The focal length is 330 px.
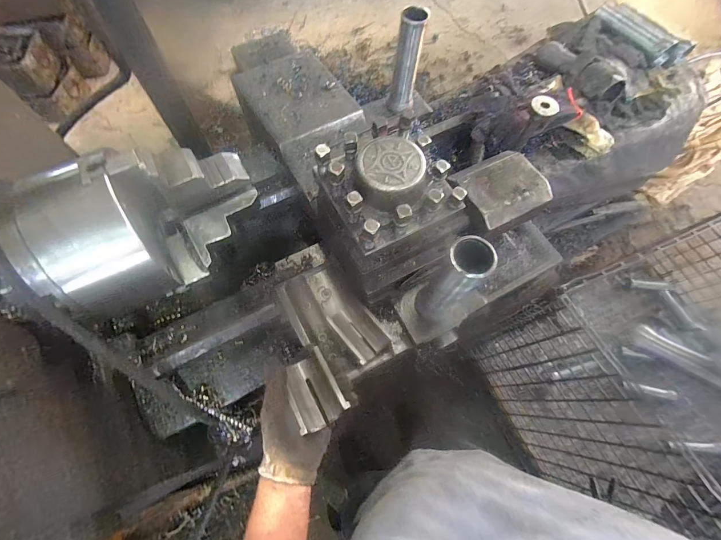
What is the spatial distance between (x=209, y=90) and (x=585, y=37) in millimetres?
1812

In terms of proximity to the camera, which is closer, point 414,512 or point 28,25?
point 414,512

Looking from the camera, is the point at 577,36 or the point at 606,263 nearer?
the point at 577,36

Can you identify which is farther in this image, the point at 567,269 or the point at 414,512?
the point at 567,269

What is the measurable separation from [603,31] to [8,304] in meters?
1.172

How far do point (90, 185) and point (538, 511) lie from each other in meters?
0.534

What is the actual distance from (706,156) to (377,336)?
4.283 feet

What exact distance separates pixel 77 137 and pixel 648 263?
2739 millimetres

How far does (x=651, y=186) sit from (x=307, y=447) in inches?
55.57

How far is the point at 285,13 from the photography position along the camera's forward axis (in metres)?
2.011

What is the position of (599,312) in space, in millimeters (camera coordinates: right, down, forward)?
(954, 168, 1347)

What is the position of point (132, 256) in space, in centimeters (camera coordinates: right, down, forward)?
(-26.5, -1.5, 36.9)

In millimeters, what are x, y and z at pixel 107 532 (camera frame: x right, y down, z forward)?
(-314, 324, 399)

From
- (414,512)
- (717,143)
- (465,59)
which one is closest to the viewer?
(414,512)

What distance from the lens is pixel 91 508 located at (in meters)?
0.385

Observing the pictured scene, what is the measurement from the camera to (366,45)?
2001mm

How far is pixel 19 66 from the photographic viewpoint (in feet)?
4.783

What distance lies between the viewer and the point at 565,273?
153.5cm

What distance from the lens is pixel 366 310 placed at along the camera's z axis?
20.46 inches

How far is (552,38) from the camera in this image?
0.773 m

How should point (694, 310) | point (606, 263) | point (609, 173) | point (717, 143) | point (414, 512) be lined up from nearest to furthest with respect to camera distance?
point (414, 512) → point (609, 173) → point (717, 143) → point (694, 310) → point (606, 263)

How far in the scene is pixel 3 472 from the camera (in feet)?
0.984

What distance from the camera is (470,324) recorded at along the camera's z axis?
51.76 inches
